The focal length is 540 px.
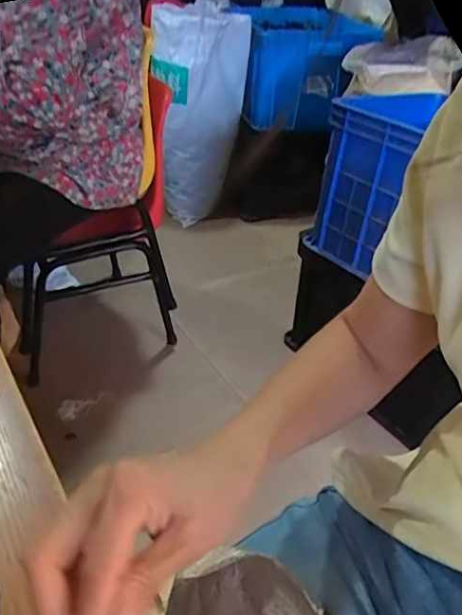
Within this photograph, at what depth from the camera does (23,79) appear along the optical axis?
2.815 ft

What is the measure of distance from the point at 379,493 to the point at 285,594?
10.6cm

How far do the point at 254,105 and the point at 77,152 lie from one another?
974 mm

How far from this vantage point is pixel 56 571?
236mm

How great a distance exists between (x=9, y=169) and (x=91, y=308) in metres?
0.362

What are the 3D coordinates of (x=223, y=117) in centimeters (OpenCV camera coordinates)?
(-2.5, -63.3, 178.2)

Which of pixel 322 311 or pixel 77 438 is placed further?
pixel 322 311

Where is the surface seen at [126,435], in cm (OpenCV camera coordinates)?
(-22.8, 28.0, 117.7)

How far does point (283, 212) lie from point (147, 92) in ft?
3.184

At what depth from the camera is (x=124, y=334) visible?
48.35 inches

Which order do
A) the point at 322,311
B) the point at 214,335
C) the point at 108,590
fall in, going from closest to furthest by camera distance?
the point at 108,590, the point at 322,311, the point at 214,335

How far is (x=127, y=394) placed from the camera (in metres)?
1.215

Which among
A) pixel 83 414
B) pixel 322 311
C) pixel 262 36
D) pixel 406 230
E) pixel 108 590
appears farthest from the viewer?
pixel 262 36

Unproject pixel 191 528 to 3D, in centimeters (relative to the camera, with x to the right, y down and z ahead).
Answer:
(-1.8, 10.2, 24.8)

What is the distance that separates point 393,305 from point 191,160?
58.30 inches

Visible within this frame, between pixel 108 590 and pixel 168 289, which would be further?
pixel 168 289

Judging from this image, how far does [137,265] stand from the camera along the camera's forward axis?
161.0cm

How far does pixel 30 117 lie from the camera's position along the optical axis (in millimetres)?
839

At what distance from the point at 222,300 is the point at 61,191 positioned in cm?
72.3

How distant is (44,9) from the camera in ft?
2.674

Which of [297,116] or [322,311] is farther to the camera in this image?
[297,116]

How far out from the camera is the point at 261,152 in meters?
1.859

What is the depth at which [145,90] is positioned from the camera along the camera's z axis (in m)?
1.037
